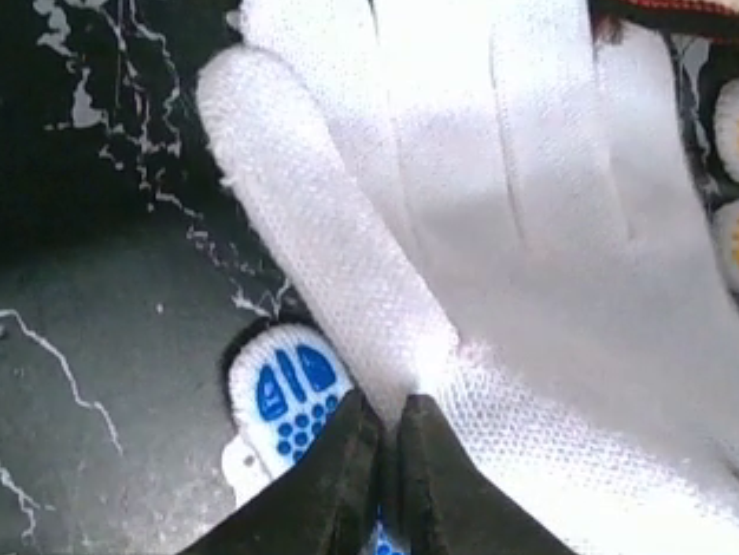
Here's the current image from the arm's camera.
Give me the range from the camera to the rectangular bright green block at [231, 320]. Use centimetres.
can't see any rectangular bright green block
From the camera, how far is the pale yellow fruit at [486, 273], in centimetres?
not in frame
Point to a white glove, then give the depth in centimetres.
[485, 194], 20.5 centimetres
